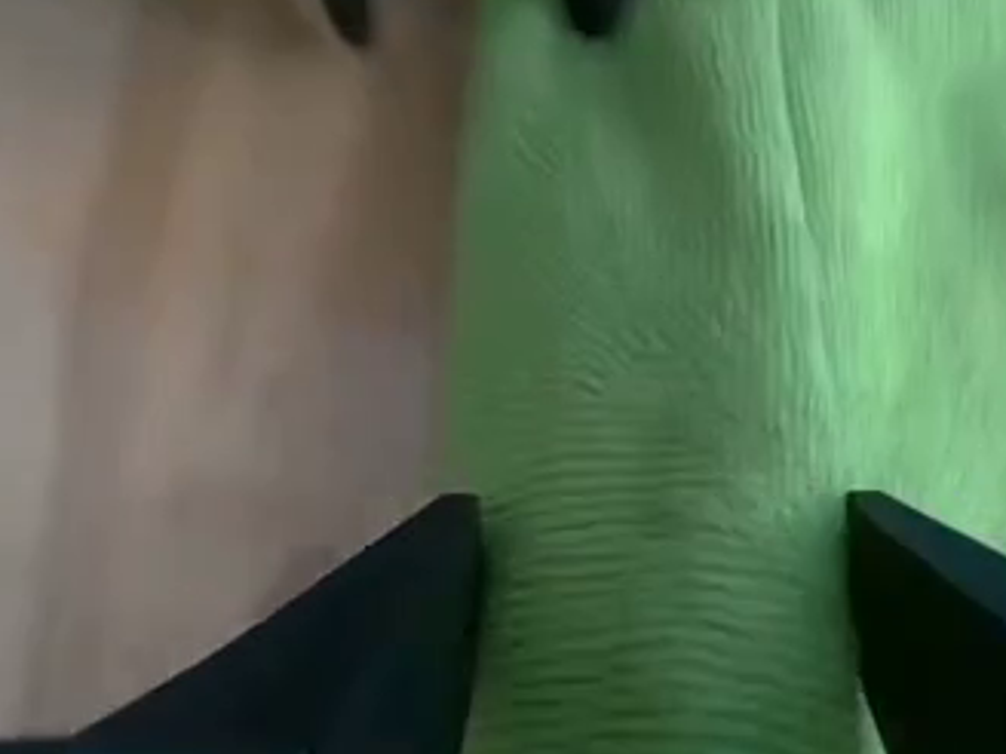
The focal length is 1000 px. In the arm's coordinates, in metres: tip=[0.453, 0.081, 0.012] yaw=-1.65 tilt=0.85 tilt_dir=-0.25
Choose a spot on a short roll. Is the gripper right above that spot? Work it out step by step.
Short roll: at (654, 577)
Spot straight below the gripper: (666, 534)
Offset right in the picture ≈ -0.004 m
Offset up in the picture ≈ -0.006 m
Picture right, in the arm's axes = (cos(yaw), sin(yaw)) = (cos(-1.65), sin(-1.65)) = (-0.079, -0.997)
Picture up, in the arm's axes = (-sin(yaw), cos(yaw)) = (0.997, -0.079)
Move = offset right * picture right + offset up * picture up = -0.004 * (-0.079, -0.997) + (-0.006) * (0.997, -0.079) = (-0.006, 0.004) m
Target = tip + move = (0.453, 0.081) + (-0.006, 0.004) = (0.447, 0.085) m
Distance to move = sqrt((-0.006)^2 + 0.004^2) = 0.007 m
Lined up (within 0.02 m)? 0.007 < 0.02, so yes
